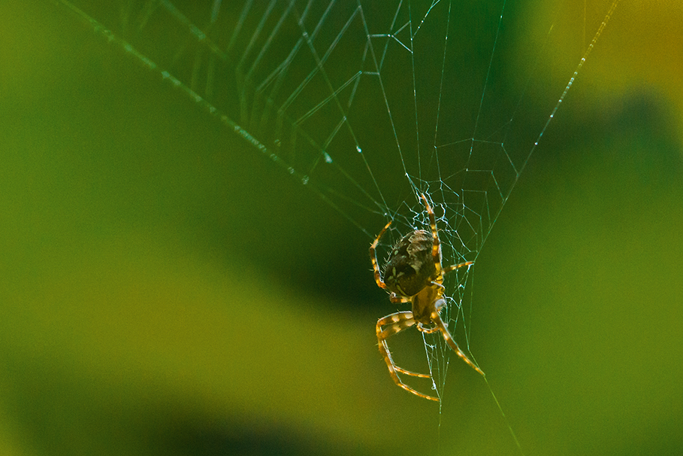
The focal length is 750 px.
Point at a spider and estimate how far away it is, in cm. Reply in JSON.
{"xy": [417, 290], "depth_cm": 9.0}
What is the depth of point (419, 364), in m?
0.10
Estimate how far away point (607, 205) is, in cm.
8.7
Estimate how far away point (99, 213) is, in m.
0.07
